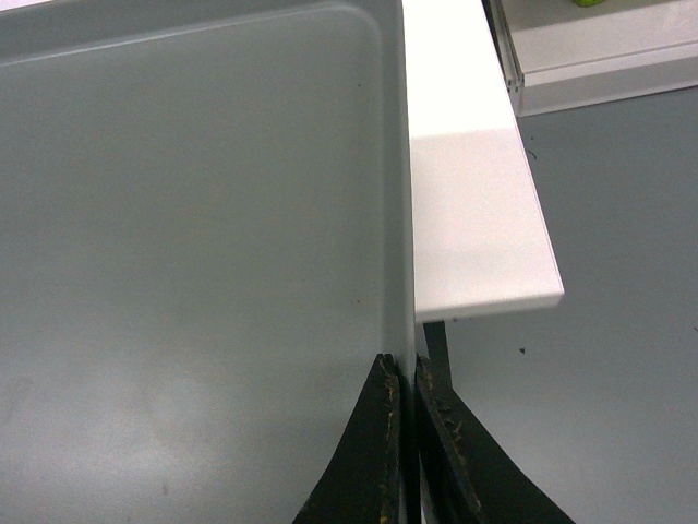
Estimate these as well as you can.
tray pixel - (195, 218)
